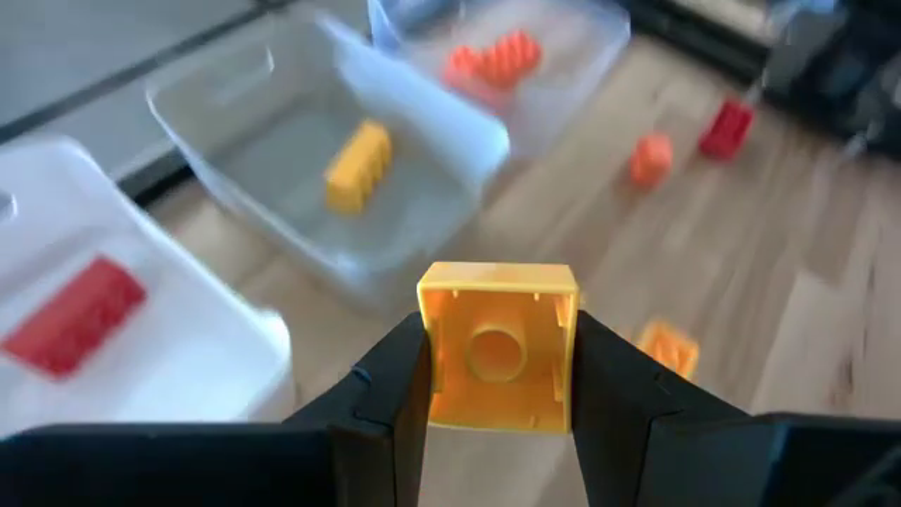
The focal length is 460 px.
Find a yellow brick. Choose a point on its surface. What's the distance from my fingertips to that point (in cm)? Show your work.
Where the fingertips would meet: at (496, 337), depth ≈ 11.0 cm
Yellow brick: at (359, 168), depth ≈ 31.9 cm
Ahead = object depth − fingertip depth = 31.9 − 11.0 = 20.9 cm
Right of the fingertips ≈ -7.6 cm
Down from the fingertips ≈ -8.2 cm
Straight-line distance = √(ahead² + right² + down²) = √(20.9² + (-7.6)² + (-8.2)²) = 23.7 cm
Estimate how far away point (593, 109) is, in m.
0.436
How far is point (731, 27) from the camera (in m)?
0.511
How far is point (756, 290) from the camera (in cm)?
34.6
